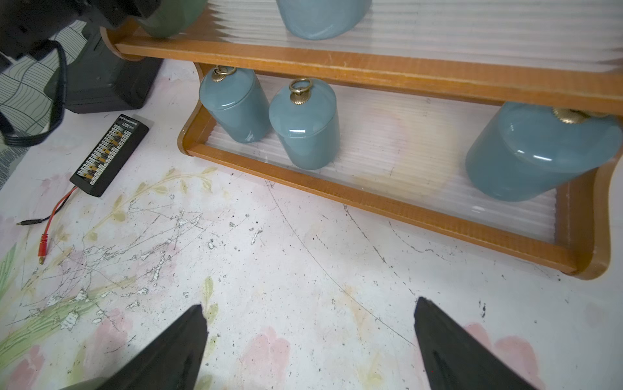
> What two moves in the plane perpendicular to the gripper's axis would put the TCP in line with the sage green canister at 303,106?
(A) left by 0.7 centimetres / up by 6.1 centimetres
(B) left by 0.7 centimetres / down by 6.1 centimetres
(A)
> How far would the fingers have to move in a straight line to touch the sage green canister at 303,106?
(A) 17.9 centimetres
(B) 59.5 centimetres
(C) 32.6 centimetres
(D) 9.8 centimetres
(A)
